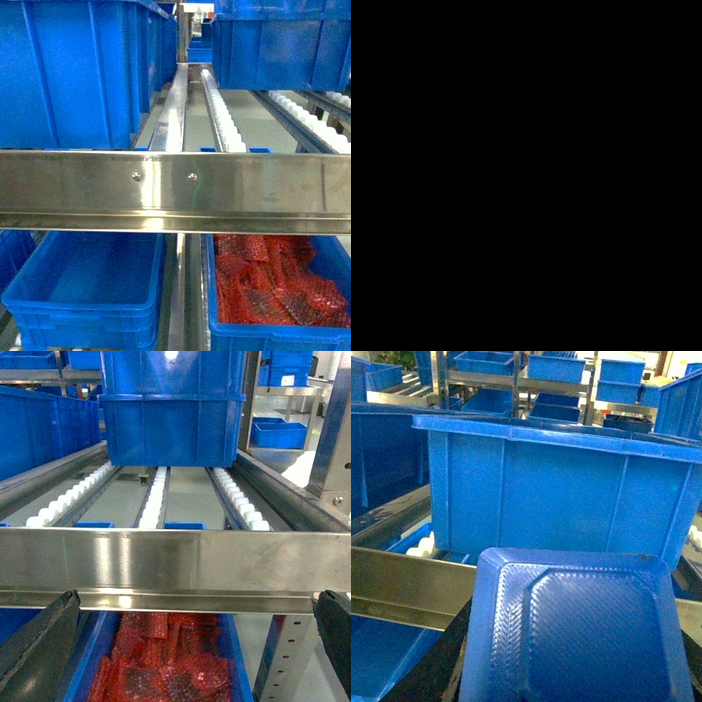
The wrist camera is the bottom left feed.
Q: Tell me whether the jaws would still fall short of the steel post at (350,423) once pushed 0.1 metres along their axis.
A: yep
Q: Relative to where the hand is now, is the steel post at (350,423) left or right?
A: Going by the photo, right.
